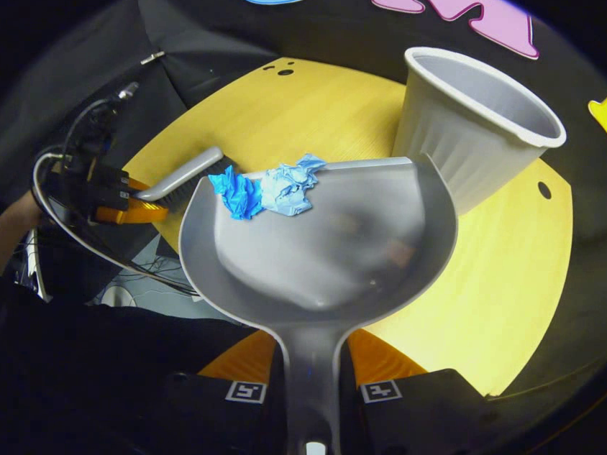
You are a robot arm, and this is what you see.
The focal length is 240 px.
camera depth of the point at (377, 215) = 0.16 metres.
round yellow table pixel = (493, 285)
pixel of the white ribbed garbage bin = (471, 132)
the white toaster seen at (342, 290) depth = Not in frame.
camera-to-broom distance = 0.24 metres.
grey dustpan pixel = (321, 248)
